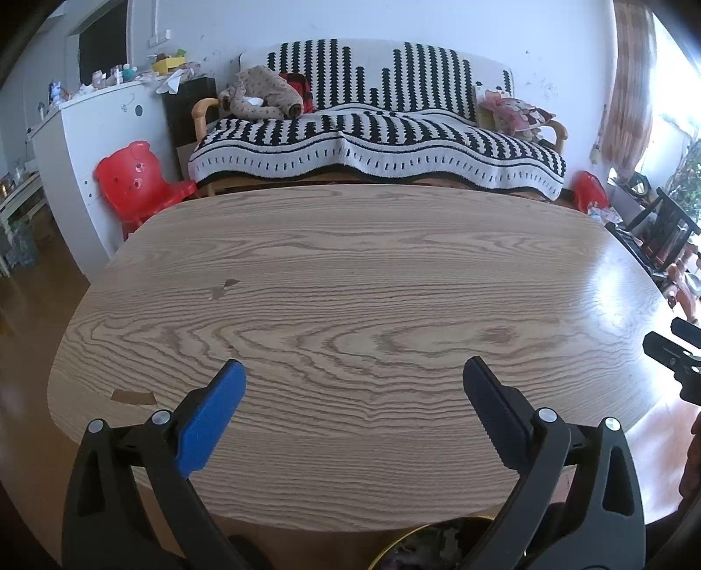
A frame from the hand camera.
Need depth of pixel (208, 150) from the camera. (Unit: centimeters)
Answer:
85.9 centimeters
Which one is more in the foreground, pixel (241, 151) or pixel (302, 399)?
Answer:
pixel (302, 399)
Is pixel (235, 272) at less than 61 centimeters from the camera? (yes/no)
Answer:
yes
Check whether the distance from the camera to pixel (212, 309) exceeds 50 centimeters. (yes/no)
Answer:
no
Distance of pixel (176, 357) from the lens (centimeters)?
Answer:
23.0 centimeters
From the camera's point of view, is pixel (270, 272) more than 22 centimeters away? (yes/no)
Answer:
yes
